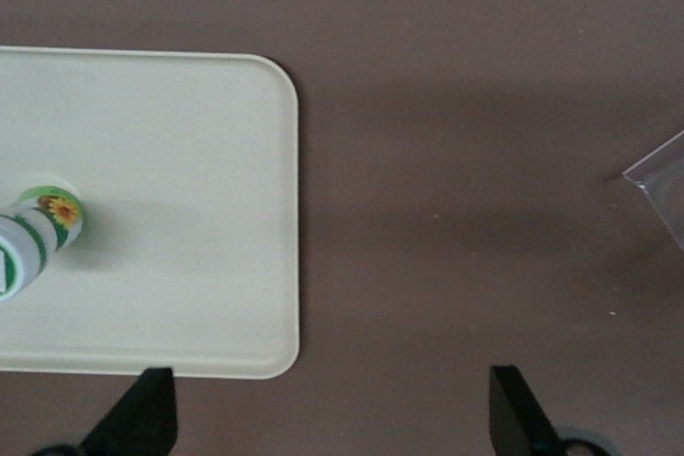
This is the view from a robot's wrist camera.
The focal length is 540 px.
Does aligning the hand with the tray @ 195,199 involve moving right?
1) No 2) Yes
1
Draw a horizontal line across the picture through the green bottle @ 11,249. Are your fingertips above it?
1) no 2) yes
1
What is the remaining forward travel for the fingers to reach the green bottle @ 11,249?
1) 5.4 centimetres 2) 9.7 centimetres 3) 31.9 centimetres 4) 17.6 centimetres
4
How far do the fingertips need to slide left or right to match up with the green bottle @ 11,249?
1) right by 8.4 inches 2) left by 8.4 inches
2
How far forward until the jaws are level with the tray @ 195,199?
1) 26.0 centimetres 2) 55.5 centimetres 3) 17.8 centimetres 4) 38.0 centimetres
1
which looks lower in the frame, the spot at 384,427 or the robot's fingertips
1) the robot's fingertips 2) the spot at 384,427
2
